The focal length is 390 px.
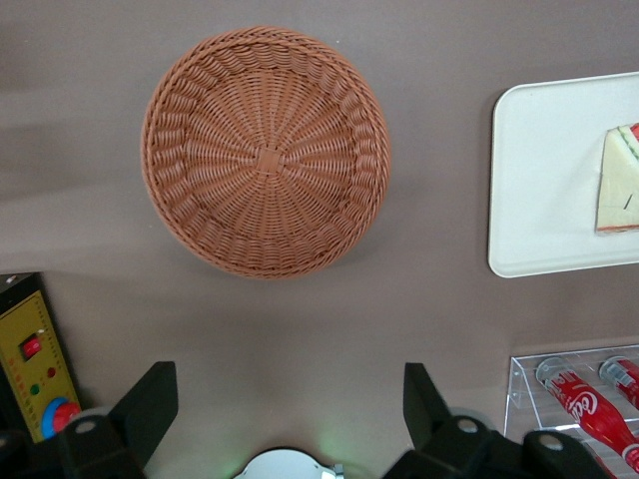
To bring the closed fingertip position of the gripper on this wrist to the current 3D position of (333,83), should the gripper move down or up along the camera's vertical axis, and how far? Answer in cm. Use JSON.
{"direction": "up", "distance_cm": 23.9}

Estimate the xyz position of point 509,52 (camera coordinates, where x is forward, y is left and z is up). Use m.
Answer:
(0.477, -0.233, 0.239)

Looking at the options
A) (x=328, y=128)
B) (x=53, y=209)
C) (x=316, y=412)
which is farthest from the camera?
(x=316, y=412)

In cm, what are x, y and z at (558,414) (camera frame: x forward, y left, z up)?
(66.2, -40.7, -29.2)

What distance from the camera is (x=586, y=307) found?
1.972 ft

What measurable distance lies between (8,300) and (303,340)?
393 millimetres

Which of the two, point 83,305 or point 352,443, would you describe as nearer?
point 83,305

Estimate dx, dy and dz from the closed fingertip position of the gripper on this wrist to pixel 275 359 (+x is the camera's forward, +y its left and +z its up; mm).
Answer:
(446, 62, -129)

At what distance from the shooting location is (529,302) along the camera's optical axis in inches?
23.38

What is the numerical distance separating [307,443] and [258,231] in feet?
1.293

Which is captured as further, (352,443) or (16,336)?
(352,443)

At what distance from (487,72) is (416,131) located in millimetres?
111

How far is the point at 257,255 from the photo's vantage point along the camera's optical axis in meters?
0.517

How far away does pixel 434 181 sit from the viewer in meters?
0.526

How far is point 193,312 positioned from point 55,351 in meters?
0.205

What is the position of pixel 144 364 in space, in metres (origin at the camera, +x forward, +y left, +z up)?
(0.603, 0.279, -0.188)

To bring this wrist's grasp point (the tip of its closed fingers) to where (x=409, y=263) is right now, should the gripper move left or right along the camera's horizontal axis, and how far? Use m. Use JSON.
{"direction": "right", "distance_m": 0.140}

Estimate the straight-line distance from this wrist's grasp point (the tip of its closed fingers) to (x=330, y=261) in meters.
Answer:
0.335

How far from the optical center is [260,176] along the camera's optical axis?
50.1cm

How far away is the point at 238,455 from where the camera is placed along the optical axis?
670 mm

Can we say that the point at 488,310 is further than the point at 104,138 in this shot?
Yes

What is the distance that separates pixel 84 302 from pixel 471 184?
22.83 inches

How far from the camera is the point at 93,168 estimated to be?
50.3cm

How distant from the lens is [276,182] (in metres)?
0.503

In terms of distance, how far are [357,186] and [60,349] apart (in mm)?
499

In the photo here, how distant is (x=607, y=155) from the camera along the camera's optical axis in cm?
51.6

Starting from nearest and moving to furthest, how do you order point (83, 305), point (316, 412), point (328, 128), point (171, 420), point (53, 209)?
point (171, 420) → point (328, 128) → point (53, 209) → point (83, 305) → point (316, 412)
